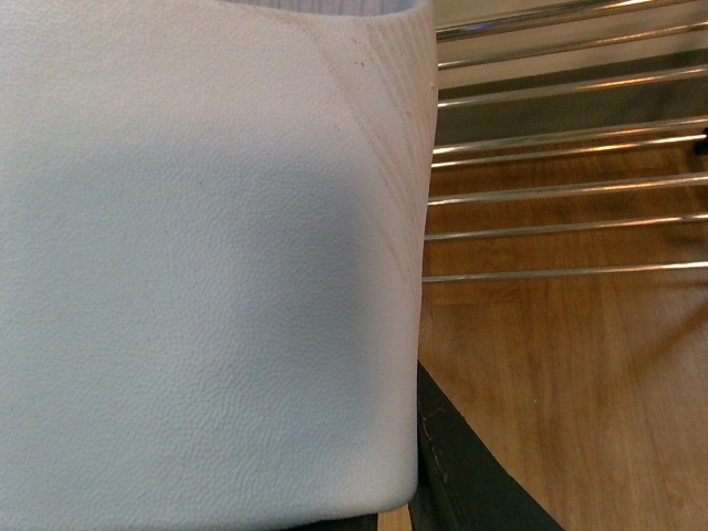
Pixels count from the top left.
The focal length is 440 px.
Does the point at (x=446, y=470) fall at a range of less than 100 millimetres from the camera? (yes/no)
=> yes
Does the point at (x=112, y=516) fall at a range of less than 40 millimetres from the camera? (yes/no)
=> no
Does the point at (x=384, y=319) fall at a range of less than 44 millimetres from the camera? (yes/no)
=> no
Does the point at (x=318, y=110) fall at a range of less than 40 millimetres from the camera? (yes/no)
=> no
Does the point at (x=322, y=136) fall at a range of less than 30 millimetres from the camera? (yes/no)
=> no
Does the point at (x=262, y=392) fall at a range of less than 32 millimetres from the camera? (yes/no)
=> no
